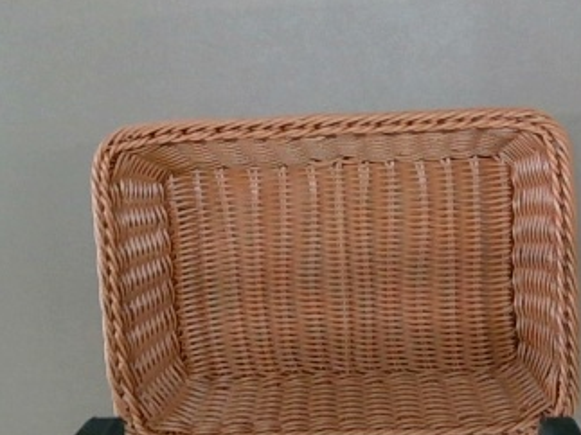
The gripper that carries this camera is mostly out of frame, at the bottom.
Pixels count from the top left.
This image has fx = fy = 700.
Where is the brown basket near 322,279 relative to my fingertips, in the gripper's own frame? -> left 0.034m, down 0.060m, forward 0.389m
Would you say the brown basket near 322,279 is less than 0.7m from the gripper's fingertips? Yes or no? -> yes
